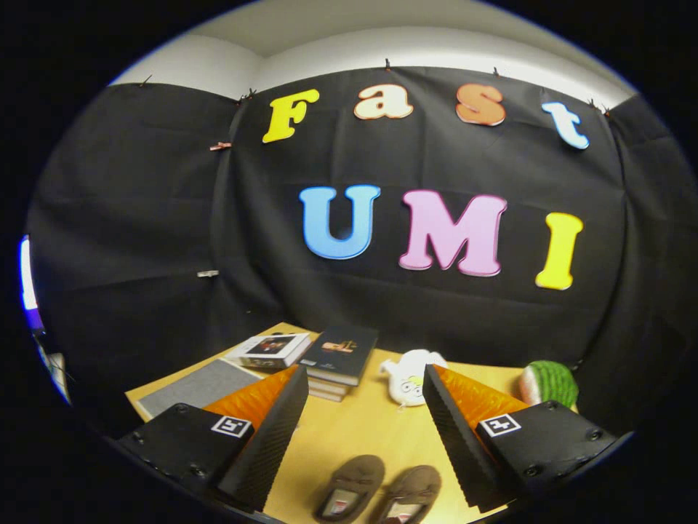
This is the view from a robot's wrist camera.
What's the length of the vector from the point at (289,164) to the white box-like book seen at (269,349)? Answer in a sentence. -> Measured in 3D, the distance from the point at (289,164) to the white box-like book seen at (269,349) is 89.0 cm.
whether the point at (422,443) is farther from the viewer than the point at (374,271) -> no
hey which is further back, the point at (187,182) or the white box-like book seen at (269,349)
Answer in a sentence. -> Looking at the point at (187,182) and the white box-like book seen at (269,349), the one further back is the point at (187,182).
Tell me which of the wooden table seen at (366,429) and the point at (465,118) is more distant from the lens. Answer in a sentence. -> Of the pair the wooden table seen at (366,429) and the point at (465,118), the one farther out is the point at (465,118).
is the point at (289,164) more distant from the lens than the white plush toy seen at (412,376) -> yes
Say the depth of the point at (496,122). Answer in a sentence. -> Seen from the camera, the point at (496,122) lies at a depth of 63.5 cm.
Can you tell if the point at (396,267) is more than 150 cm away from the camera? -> no
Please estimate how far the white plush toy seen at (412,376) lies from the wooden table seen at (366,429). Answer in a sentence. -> The segment joining the white plush toy seen at (412,376) and the wooden table seen at (366,429) has a length of 18.9 cm.
